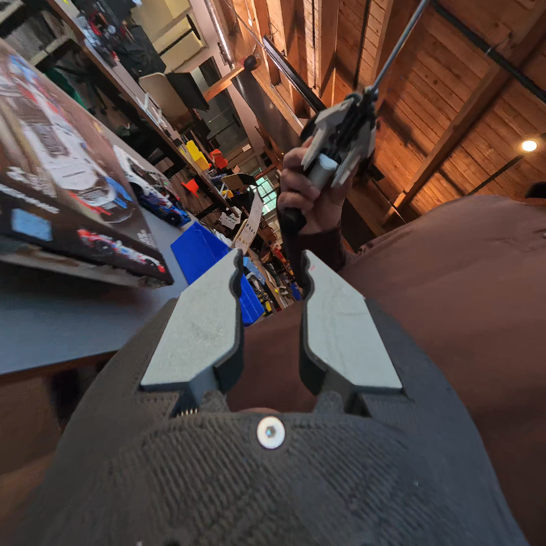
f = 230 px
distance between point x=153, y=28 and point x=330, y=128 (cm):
753.3
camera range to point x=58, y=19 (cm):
129.9
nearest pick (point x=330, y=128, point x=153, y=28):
point x=330, y=128
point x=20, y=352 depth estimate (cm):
21.1
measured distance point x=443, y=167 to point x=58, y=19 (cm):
397.0
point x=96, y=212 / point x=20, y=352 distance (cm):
17.6
